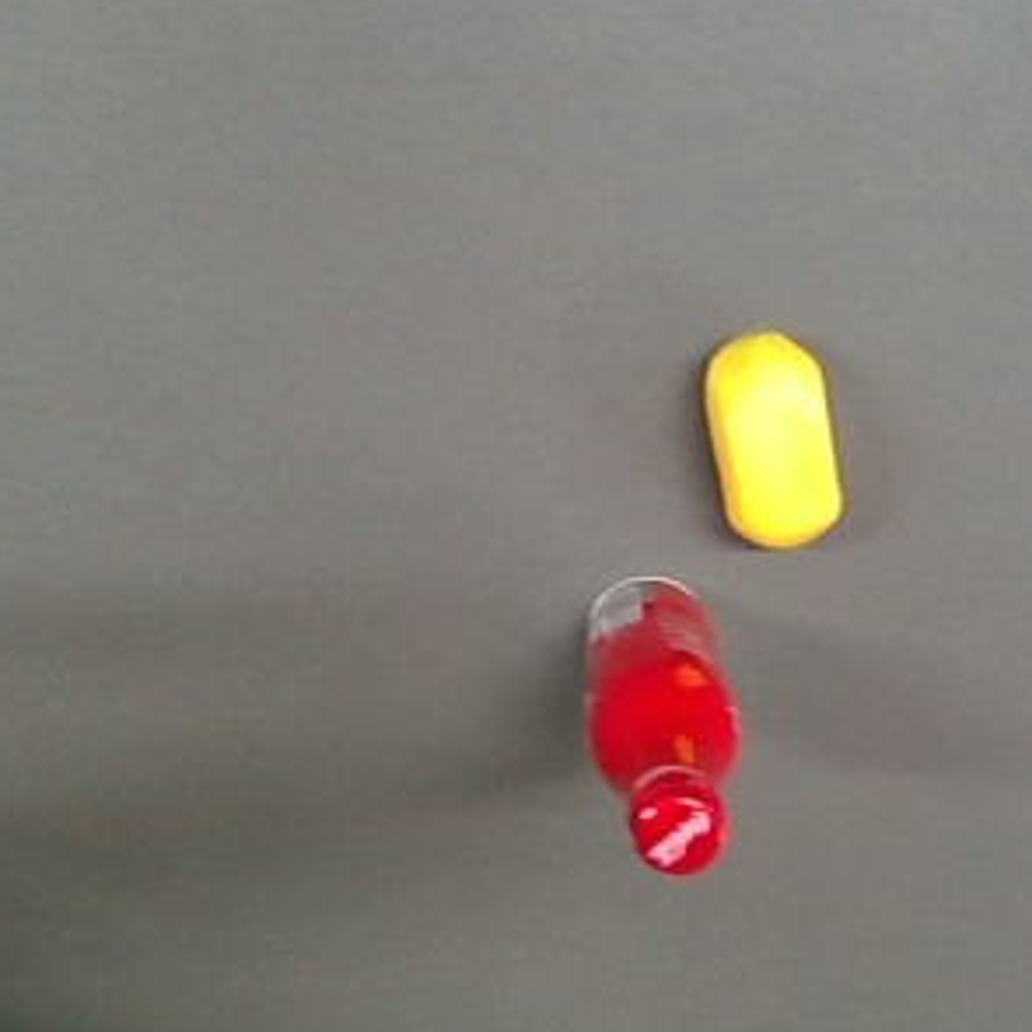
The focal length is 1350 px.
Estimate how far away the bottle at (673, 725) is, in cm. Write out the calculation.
Real size ≈ 5.1 cm
Endpoints: (585, 725), (739, 725)
Size in the image = 739 − 585 = 154 px
Depth = focal length × real size / size in the image = 1350 × 5.1 / 154 = 44.7 cm
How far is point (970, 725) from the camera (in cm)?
58.4
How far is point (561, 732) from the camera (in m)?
0.57
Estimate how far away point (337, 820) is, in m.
0.58
